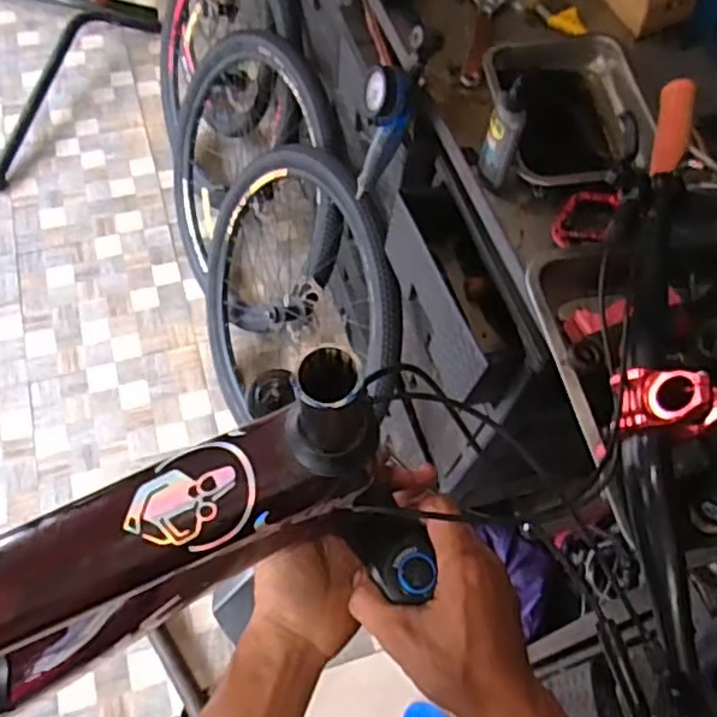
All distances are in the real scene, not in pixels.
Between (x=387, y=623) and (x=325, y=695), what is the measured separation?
3.315ft

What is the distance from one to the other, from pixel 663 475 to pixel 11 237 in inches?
70.53

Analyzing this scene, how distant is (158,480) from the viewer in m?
0.336

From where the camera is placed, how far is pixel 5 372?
161.2 centimetres

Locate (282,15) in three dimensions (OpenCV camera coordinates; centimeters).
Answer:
(-16.9, -76.1, 152.5)

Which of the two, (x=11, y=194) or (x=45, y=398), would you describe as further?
(x=11, y=194)

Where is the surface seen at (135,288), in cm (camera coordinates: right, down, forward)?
(-57.4, -18.1, 176.0)

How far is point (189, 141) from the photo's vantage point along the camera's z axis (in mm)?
1726

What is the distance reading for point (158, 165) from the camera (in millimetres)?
1974

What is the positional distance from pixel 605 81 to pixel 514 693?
2.650 feet

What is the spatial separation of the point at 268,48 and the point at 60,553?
128.8 cm

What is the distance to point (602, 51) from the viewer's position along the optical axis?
0.910m

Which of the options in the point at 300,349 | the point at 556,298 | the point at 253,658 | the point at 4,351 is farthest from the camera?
the point at 4,351

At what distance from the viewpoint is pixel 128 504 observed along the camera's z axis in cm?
33.2

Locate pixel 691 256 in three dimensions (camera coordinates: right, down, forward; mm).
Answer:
(321, -98, 671)

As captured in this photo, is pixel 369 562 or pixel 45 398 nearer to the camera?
pixel 369 562

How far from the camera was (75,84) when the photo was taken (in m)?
2.086

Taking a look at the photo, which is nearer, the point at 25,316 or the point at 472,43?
the point at 472,43

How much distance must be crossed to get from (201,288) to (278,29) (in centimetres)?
63.6

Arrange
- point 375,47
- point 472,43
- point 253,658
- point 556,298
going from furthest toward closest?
point 375,47, point 472,43, point 556,298, point 253,658

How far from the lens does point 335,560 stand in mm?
470

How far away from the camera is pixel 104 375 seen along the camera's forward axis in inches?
64.39

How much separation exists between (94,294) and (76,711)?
3.152ft
